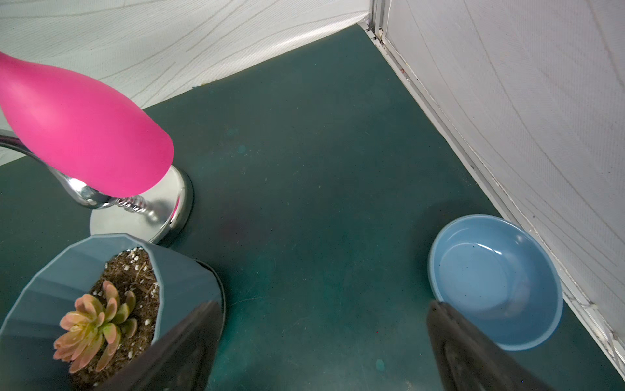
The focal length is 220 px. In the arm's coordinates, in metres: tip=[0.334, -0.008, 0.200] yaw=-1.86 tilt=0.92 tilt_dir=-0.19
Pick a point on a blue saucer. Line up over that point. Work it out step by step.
Blue saucer: at (494, 280)
Going straight down, the gripper lands at: (339, 311)
Error right in the image ≈ 0.179 m
Error up in the image ≈ 0.031 m
Image right, in the arm's axes = (cos(yaw), sin(yaw)) = (cos(-1.86), sin(-1.86)) = (-0.285, -0.958)
Image up, in the arm's axes = (-sin(yaw), cos(yaw)) = (0.958, -0.285)
Move = error right × image right + error up × image up = 0.179 × (-0.285, -0.958) + 0.031 × (0.958, -0.285) = (-0.021, -0.180) m
Target = tip + move = (0.334, -0.008) + (-0.021, -0.180) = (0.313, -0.188) m
Distance to move = √((-0.021)² + (-0.180)²) = 0.181 m
Lined up before moving (within 0.02 m)? 0.181 ≥ 0.02, so no
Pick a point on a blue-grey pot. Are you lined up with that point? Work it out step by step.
Blue-grey pot: at (186, 287)
Going straight down, the gripper lands at: (339, 311)
Error right in the image ≈ -0.137 m
Error up in the image ≈ 0.020 m
Image right, in the arm's axes = (cos(yaw), sin(yaw)) = (cos(-1.86), sin(-1.86)) = (-0.285, -0.958)
Image up, in the arm's axes = (-sin(yaw), cos(yaw)) = (0.958, -0.285)
Move = error right × image right + error up × image up = -0.137 × (-0.285, -0.958) + 0.020 × (0.958, -0.285) = (0.058, 0.126) m
Target = tip + move = (0.334, -0.008) + (0.058, 0.126) = (0.392, 0.118) m
Distance to move = √(0.058² + 0.126²) = 0.139 m
Lined up (within 0.02 m)? 0.139 ≥ 0.02, so no
